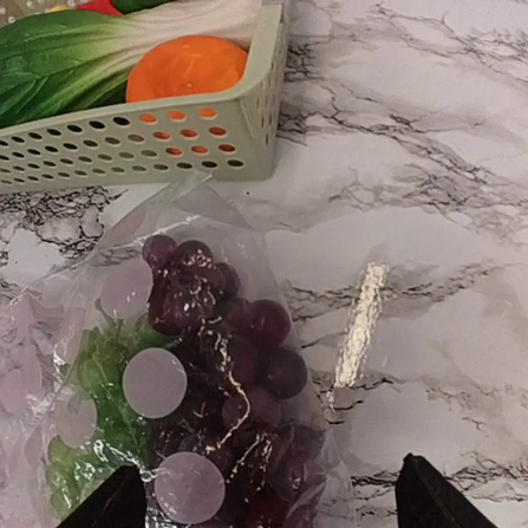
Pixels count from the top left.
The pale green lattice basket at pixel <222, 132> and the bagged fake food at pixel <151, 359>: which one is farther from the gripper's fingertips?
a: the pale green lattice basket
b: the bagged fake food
a

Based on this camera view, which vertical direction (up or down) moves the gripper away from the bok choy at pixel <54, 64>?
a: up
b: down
b

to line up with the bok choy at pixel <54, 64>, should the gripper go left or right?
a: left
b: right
a

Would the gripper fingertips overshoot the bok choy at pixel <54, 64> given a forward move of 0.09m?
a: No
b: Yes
a

